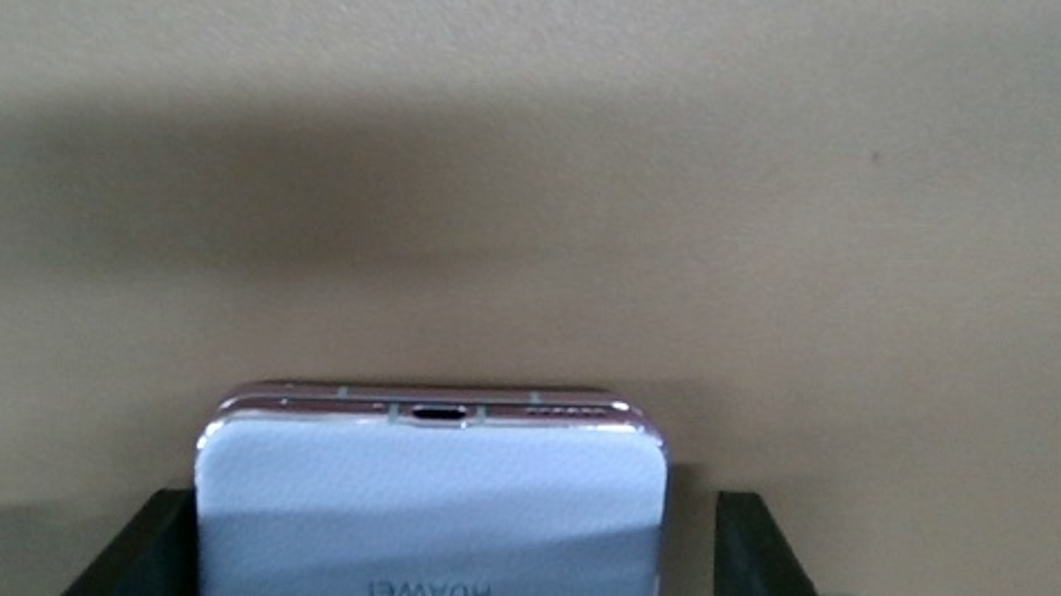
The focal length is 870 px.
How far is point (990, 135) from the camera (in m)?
0.153
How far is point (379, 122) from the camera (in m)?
0.139
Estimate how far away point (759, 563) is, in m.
0.124
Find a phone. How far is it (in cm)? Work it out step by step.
Pixel: (415, 550)
Opposite edges: (200, 547), (659, 547)
Span in the image = 659 - 200 = 459 px
True span ~ 7.2 cm
Depth = focal length * true span / span in the image = 870 * 7.2 / 459 = 13.6 cm
